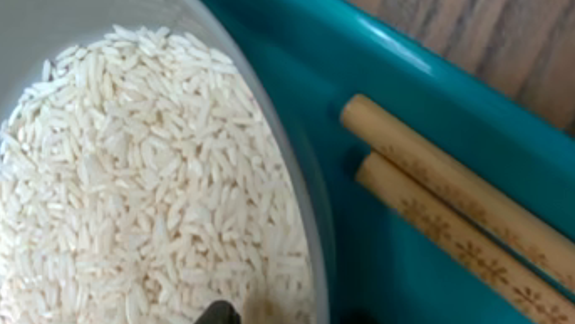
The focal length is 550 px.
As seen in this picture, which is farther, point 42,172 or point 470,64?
point 42,172

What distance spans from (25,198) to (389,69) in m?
0.09

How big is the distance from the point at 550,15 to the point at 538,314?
54 mm

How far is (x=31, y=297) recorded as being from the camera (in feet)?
0.43

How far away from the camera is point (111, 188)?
0.12 m

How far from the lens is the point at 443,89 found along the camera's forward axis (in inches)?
3.55

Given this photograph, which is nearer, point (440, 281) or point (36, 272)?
point (440, 281)

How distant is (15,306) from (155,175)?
0.05 metres

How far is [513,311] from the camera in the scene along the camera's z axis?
0.10 meters

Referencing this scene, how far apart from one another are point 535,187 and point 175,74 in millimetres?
72

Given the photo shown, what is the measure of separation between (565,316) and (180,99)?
83 millimetres

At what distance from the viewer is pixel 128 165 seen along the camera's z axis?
11.8cm

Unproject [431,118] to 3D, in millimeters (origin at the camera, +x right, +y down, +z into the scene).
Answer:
(26, -8, 97)

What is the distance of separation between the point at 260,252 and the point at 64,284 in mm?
51

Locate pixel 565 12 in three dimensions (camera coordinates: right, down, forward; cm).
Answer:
(5.1, -2.8, 9.8)

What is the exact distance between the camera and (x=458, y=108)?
91 mm

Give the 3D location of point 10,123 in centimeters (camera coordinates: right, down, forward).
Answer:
(-6.6, -0.9, 13.0)

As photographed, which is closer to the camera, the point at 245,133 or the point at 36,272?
the point at 245,133

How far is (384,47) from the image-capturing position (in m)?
0.09

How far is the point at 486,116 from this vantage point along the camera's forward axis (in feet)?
0.29

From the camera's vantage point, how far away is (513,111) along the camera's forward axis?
0.09 meters
